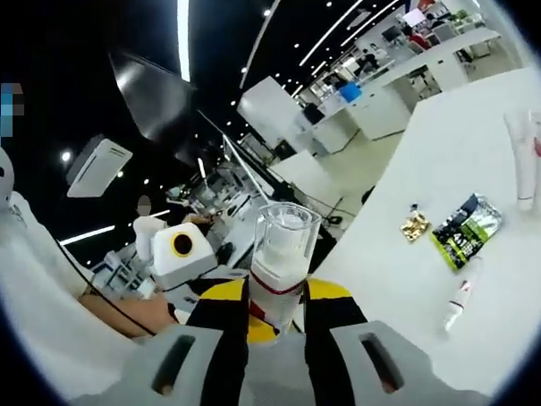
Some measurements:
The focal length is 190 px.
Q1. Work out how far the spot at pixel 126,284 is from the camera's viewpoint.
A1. The depth is 406 cm.

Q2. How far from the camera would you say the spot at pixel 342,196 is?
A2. Close to 227 cm.

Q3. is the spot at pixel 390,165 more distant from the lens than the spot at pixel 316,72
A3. Nope.

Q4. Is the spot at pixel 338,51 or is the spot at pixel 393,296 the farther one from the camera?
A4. The more distant is the spot at pixel 338,51.

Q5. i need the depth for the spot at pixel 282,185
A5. I'd estimate 69 cm.

